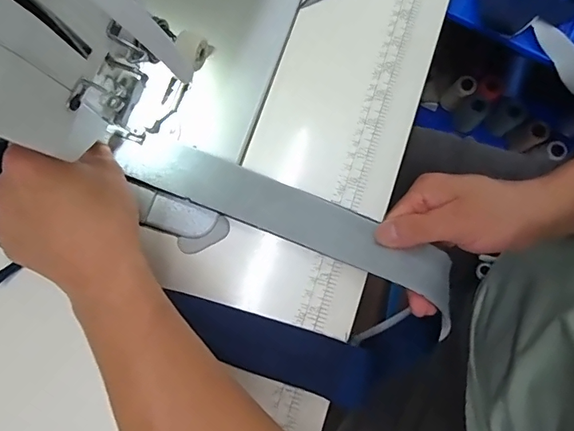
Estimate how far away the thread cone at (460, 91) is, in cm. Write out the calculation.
Opposite edges: (440, 107), (474, 78)
True span ~ 10.7 cm
Span in the image = sqrt((474 - 440)**2 + (107 - 78)**2) = 45 px
Focal length ~ 430 px
Distance = focal length * true span / span in the image = 430 * 10.7 / 45 = 102.2 cm
